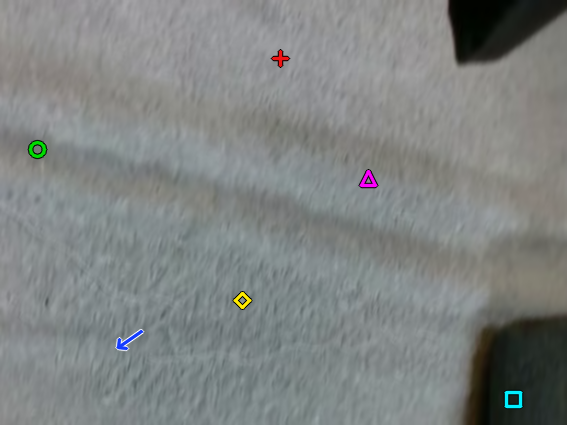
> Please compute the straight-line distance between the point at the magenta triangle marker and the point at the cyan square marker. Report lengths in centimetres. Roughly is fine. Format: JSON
{"result_cm": 15}
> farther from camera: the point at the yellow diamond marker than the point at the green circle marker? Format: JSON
{"result": true}
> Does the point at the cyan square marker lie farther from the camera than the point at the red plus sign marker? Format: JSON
{"result": true}
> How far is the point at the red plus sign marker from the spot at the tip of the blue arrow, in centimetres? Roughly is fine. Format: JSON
{"result_cm": 14}
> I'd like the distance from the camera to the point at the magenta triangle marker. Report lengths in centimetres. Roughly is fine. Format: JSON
{"result_cm": 42}
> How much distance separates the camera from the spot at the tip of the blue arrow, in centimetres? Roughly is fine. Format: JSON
{"result_cm": 35}
